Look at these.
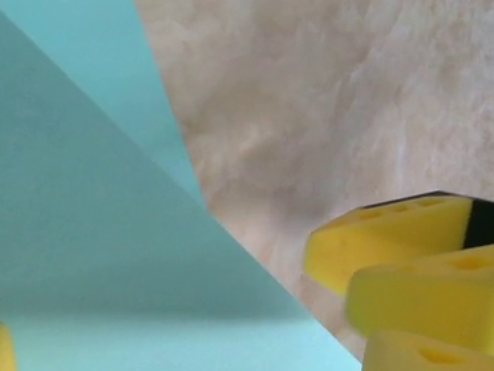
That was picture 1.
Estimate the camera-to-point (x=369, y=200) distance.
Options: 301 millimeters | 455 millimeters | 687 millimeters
301 millimeters
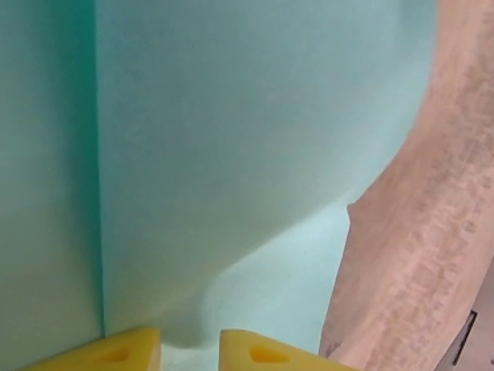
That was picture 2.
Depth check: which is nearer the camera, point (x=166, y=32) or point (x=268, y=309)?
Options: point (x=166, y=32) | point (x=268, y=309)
point (x=166, y=32)
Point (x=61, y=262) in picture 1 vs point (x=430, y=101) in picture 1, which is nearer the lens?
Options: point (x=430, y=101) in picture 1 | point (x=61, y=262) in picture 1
point (x=61, y=262) in picture 1
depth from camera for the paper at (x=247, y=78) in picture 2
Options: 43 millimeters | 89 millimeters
89 millimeters
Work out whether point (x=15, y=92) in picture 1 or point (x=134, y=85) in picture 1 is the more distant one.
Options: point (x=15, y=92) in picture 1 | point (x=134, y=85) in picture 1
point (x=134, y=85) in picture 1
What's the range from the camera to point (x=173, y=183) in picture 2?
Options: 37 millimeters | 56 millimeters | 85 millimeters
85 millimeters
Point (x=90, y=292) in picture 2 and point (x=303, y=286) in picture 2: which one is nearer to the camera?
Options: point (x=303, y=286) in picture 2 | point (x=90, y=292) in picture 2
point (x=90, y=292) in picture 2
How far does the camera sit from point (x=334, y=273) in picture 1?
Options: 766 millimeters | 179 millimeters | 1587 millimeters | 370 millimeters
179 millimeters
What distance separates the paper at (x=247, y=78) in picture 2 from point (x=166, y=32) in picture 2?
21 millimeters
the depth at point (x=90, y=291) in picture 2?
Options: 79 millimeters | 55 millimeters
79 millimeters
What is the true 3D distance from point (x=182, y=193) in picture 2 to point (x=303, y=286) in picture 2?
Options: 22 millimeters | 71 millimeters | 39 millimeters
71 millimeters
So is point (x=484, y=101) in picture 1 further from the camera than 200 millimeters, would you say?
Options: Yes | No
Yes
